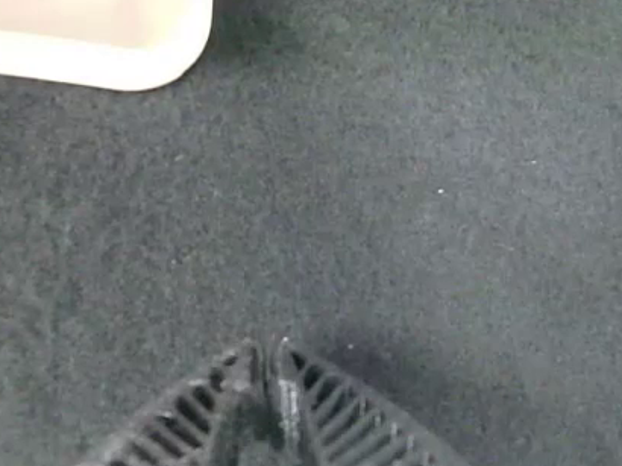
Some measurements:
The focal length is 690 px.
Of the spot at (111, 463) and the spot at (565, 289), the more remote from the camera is the spot at (565, 289).
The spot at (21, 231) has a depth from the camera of 0.137 metres.
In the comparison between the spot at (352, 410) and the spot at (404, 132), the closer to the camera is the spot at (352, 410).
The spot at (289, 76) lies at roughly 0.153 metres from the camera.
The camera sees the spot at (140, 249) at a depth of 0.140 metres.
